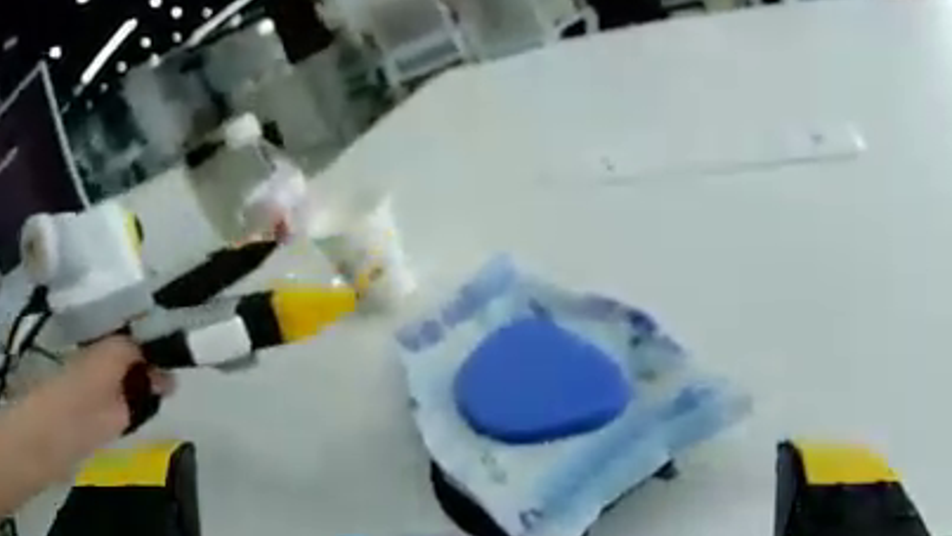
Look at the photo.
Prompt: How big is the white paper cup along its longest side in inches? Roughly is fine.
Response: About 4 inches.

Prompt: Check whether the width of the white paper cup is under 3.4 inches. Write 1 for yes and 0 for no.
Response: 1

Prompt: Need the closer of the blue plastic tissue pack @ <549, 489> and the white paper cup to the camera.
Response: The blue plastic tissue pack.

